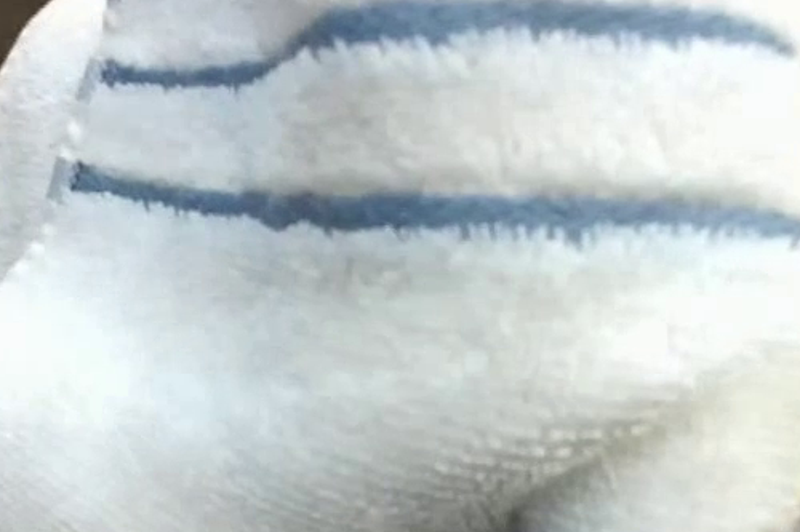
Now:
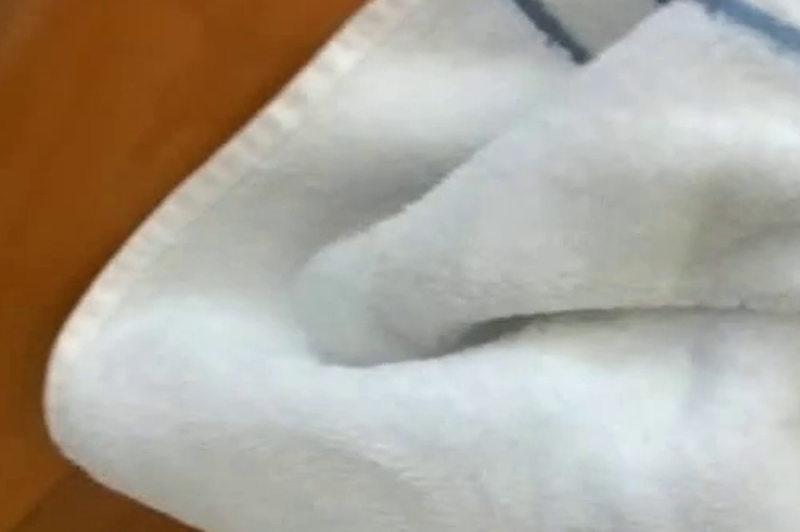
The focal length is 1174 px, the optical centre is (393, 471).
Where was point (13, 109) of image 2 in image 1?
out of view
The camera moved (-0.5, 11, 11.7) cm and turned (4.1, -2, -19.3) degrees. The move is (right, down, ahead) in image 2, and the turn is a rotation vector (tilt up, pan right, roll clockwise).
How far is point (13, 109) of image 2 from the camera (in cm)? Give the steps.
In image 1: out of view, so can't triangulate
Depth by eye ≈ 28.1 cm
